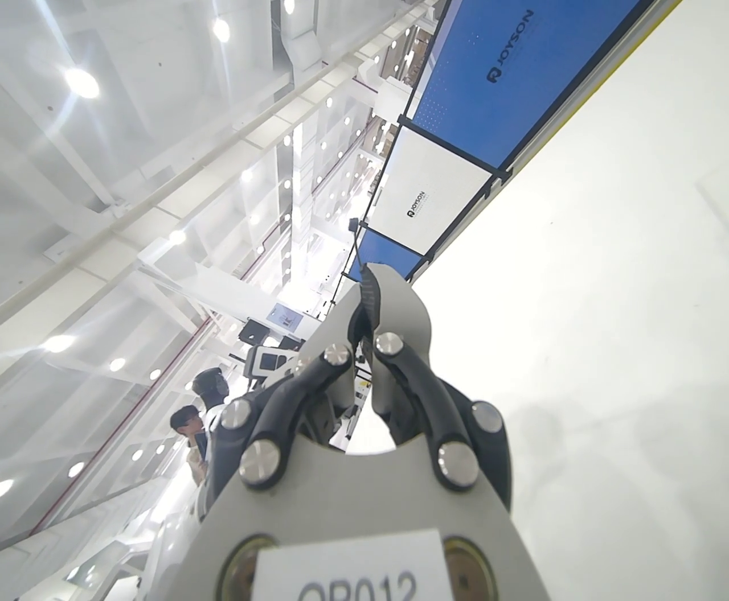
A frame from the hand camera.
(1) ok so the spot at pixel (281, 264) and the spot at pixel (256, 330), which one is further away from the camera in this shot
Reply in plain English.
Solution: Probably the spot at pixel (281, 264).
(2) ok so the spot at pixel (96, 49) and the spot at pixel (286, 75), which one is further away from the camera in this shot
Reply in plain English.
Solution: Probably the spot at pixel (286, 75).
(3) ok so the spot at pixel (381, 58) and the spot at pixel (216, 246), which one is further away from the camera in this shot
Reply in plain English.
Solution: Probably the spot at pixel (381, 58).
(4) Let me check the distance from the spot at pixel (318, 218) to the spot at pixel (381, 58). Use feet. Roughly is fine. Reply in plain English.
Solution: Around 22ft, point to point.
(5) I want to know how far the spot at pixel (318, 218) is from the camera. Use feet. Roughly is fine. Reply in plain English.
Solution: The camera is 30ft from the spot at pixel (318, 218).
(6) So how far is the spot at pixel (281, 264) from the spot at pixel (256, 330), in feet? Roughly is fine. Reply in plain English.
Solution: roughly 12ft
